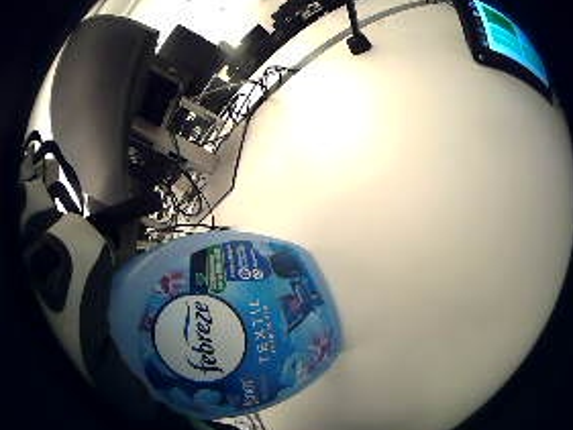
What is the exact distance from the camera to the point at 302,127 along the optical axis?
157mm

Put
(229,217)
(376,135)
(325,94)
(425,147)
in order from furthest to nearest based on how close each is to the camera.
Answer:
(229,217), (325,94), (376,135), (425,147)

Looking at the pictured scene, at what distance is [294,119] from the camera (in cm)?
17.3

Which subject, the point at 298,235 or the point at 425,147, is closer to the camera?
the point at 425,147

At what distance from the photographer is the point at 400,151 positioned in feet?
0.26

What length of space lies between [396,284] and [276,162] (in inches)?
6.43

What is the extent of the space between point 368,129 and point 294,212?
9.3 cm

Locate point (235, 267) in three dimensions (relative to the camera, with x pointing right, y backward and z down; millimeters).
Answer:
(-22, -65, 23)

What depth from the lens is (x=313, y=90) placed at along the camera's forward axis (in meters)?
0.17

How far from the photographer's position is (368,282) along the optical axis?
8.0cm

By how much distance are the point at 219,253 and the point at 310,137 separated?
135mm

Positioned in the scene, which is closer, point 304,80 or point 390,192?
point 390,192

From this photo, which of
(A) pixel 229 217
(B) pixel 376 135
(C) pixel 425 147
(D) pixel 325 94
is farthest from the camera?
(A) pixel 229 217

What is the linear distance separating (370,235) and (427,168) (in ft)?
0.18

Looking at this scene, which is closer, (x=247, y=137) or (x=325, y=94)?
(x=325, y=94)

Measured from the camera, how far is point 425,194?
6.5 centimetres

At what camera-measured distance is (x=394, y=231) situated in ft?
0.25

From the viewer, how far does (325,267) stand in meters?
0.10

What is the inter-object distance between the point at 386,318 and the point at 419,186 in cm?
7.9

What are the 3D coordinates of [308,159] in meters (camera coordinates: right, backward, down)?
(0.021, -0.138, -0.052)

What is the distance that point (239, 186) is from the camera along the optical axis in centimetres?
22.3

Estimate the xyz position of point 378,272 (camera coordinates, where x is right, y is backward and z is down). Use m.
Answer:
(0.052, -0.078, 0.034)

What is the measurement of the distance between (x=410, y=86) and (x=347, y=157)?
87 millimetres
